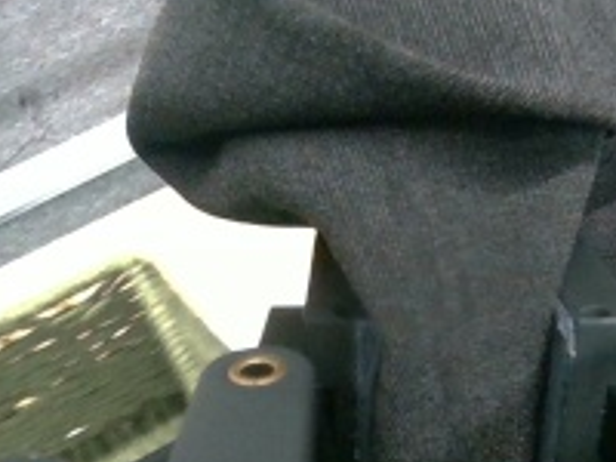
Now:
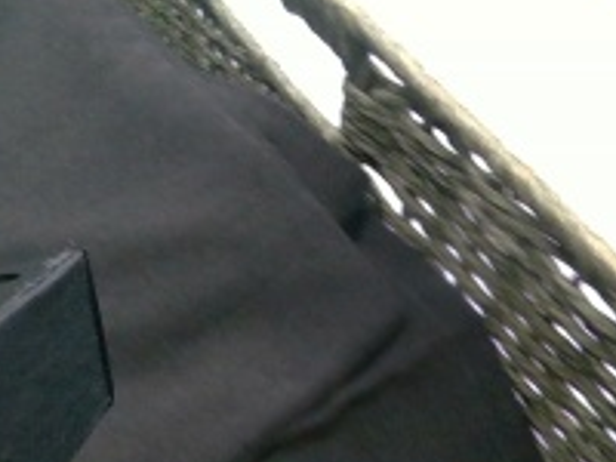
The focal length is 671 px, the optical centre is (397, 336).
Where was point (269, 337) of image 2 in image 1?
out of view
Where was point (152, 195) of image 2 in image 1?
out of view
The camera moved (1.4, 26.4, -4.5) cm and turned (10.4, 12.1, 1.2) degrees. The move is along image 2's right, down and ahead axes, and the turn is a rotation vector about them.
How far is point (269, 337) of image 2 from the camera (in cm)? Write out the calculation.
In image 1: out of view, so can't triangulate
Depth by eye ≈ 18.7 cm
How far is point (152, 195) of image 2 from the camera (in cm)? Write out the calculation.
In image 1: out of view, so can't triangulate
Depth by eye ≈ 19.4 cm
